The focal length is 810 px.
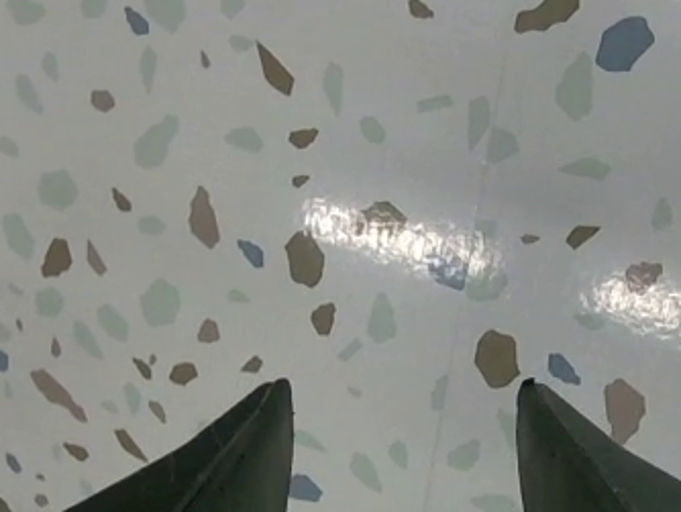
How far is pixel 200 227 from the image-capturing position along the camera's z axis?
284 millimetres

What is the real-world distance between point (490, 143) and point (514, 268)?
37mm

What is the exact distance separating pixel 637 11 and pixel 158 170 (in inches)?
6.52

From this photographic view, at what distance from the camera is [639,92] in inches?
8.17

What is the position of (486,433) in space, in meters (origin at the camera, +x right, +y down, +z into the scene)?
(0.047, 0.057, 0.253)

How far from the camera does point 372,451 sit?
10.85 inches

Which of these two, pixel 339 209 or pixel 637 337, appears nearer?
pixel 637 337

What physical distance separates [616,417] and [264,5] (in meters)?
0.164

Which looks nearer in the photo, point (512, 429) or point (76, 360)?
point (512, 429)

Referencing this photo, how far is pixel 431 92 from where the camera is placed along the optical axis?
0.234 m

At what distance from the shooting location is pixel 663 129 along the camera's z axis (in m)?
0.207

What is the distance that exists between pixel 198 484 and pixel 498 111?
162mm

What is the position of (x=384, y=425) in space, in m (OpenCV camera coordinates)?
(0.015, 0.058, 0.271)

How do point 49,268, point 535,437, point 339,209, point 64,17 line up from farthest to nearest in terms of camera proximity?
point 49,268
point 64,17
point 339,209
point 535,437

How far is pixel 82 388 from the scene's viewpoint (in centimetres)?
33.2

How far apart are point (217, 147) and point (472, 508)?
0.148 m

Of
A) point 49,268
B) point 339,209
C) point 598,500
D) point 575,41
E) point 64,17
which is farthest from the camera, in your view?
point 49,268

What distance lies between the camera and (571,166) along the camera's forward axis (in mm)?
220

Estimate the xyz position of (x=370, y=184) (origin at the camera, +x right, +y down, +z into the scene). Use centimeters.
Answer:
(0.9, -2.2, 25.1)

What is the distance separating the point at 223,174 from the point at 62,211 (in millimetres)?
76

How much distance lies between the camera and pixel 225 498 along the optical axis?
9.3cm

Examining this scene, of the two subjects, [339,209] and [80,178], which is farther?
[80,178]

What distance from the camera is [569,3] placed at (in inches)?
8.28
